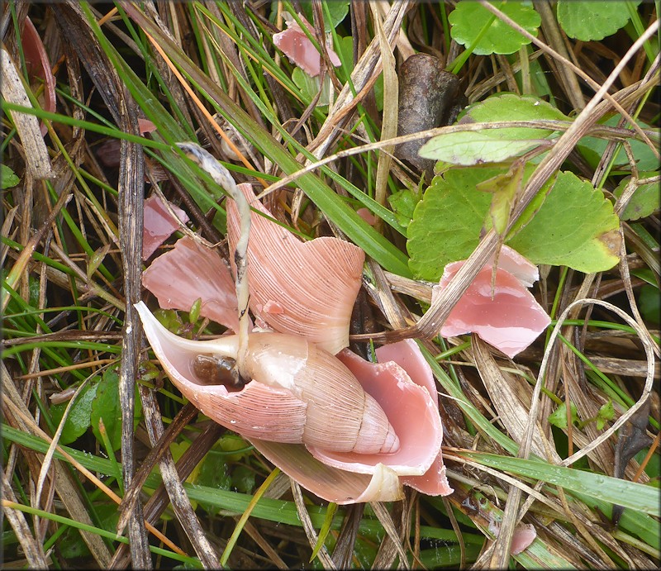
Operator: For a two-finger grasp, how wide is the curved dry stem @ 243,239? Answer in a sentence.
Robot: The true width of the curved dry stem @ 243,239 is 3 millimetres.
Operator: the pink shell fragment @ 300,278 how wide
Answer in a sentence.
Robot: The pink shell fragment @ 300,278 is roughly 21 millimetres across.
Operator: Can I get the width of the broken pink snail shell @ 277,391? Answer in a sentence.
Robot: The span of the broken pink snail shell @ 277,391 from edge to edge is 18 millimetres.
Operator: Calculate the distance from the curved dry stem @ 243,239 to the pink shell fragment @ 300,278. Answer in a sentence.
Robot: Going straight from the curved dry stem @ 243,239 to the pink shell fragment @ 300,278 covers 15 millimetres.
